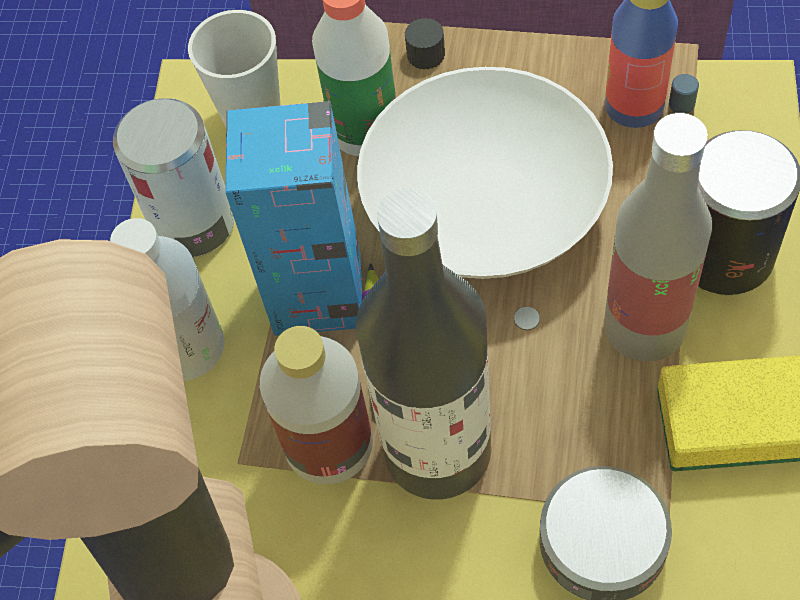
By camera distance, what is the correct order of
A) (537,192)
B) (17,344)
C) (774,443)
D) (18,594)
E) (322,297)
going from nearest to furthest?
(17,344) → (774,443) → (322,297) → (537,192) → (18,594)

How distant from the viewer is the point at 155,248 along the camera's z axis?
2.742 feet

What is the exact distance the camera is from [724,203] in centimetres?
85.9

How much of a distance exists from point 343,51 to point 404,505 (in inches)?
12.94

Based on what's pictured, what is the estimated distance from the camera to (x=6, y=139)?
203.6 centimetres

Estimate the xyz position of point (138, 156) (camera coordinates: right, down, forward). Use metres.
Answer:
(-0.184, -0.101, 0.903)

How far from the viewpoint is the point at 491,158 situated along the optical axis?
1021 millimetres

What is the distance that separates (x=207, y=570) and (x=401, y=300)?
0.174 meters

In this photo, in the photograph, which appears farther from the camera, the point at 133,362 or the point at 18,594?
the point at 18,594

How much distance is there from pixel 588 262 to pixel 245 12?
1.078 feet

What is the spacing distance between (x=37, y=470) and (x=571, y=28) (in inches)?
44.94

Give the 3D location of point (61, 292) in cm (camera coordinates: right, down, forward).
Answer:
(-13.1, -0.3, 49.7)

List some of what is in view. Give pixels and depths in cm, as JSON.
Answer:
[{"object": "box", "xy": [294, 214], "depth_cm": 82.2}, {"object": "bottle", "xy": [353, 68], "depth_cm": 94.3}]

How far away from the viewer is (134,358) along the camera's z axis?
494mm

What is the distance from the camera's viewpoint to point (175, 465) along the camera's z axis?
0.495m

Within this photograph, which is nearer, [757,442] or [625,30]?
[757,442]

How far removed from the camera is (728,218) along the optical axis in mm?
861

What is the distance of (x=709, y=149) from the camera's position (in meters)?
0.882
